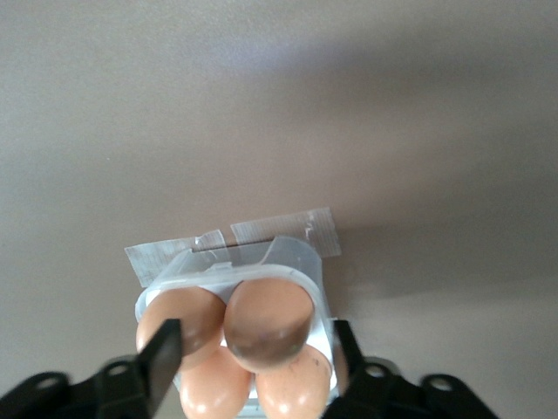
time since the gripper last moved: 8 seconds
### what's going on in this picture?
a gripper with two black fingers is around a clear plastic container of brown eggs, with strips of tape by it on a plain grayish-tan surface.

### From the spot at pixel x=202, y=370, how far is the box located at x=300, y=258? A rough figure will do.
Roughly 79 millimeters.

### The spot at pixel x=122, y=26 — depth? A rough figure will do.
Roughly 152 millimeters.

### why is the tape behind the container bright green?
it's not green, it's clear or whitish

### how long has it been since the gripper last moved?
it's been 8 seconds since the gripper last moved.

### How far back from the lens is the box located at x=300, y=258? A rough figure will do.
Roughly 173 millimeters.

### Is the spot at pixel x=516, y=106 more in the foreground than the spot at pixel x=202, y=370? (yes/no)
Yes.

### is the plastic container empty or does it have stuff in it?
it has stuff in it

